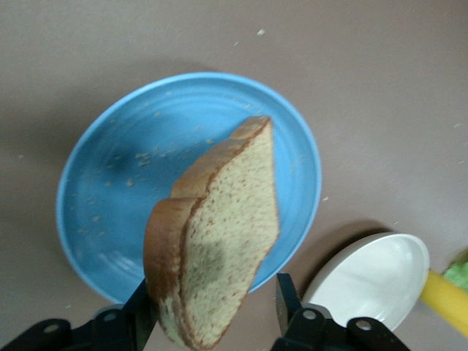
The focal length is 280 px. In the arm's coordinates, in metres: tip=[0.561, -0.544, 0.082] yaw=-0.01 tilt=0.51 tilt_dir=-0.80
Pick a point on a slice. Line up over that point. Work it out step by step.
Slice: at (220, 242)
Going straight down, the gripper lands at: (218, 285)
Error right in the image ≈ 0.004 m
Error up in the image ≈ 0.028 m
Image right, in the arm's axes = (cos(yaw), sin(yaw)) = (cos(-0.01), sin(-0.01)) = (1.000, -0.010)
Image up, in the arm's axes = (-sin(yaw), cos(yaw)) = (0.010, 1.000)
Move = error right × image right + error up × image up = 0.004 × (1.000, -0.010) + 0.028 × (0.010, 1.000) = (0.004, 0.028) m
Target = tip + move = (0.561, -0.544) + (0.004, 0.028) = (0.565, -0.516) m
Distance to move = √(0.004² + 0.028²) = 0.028 m
Lined up to begin with (within 0.02 m)? 0.028 ≥ 0.02, so no
